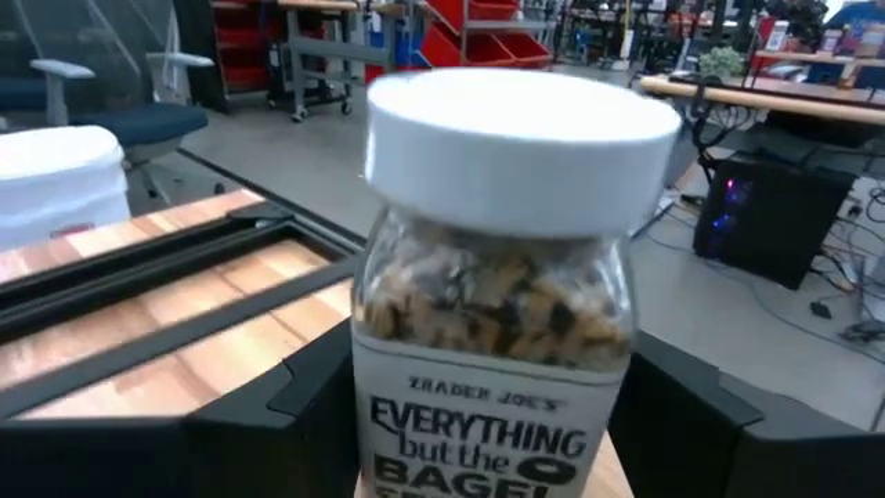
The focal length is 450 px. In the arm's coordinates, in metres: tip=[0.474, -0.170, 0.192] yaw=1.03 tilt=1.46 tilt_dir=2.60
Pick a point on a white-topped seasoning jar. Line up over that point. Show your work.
White-topped seasoning jar: at (499, 263)
Where the gripper would land: below the picture
Offset right in the picture: about -0.003 m
Offset up in the picture: about -0.034 m (measured in the arm's xy plane; from this camera angle, the point appears above the landing spot)
Picture right, in the arm's axes = (cos(yaw), sin(yaw)) = (cos(1.03), sin(1.03)) = (0.515, 0.857)
Picture up, in the arm's axes = (-sin(yaw), cos(yaw)) = (-0.857, 0.515)
Move = offset right * picture right + offset up * picture up = -0.003 * (0.515, 0.857) + (-0.034) * (-0.857, 0.515) = (0.028, -0.020) m
Target = tip + move = (0.474, -0.170) + (0.028, -0.020) = (0.502, -0.190) m
Distance to move = sqrt(0.028^2 + (-0.020)^2) = 0.034 m
Lined up already (within 0.02 m)? 0.034 >= 0.02, so no
